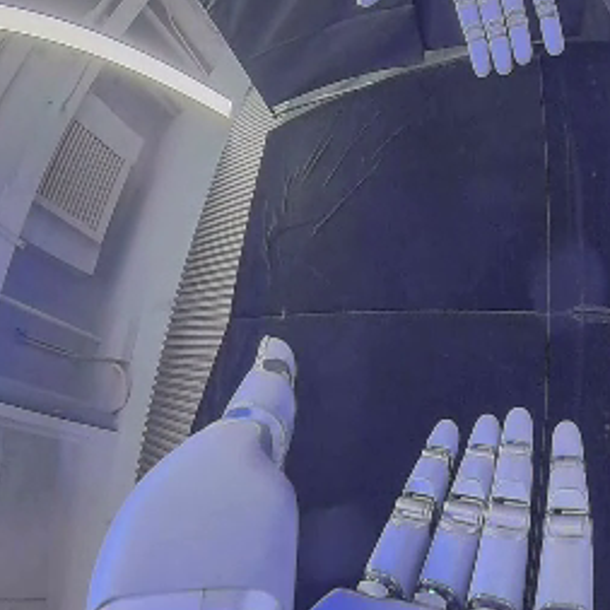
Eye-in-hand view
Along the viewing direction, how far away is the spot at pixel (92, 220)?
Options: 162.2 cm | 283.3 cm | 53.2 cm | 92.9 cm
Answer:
162.2 cm
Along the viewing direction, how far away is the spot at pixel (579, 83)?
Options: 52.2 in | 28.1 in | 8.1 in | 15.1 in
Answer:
28.1 in
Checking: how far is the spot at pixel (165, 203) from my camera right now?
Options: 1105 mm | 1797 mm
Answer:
1797 mm
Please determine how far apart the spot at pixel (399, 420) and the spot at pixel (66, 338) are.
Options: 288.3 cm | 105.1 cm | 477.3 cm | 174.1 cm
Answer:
174.1 cm
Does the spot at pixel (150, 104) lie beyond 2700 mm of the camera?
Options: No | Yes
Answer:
No
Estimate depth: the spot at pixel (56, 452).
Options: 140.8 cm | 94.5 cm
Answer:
140.8 cm
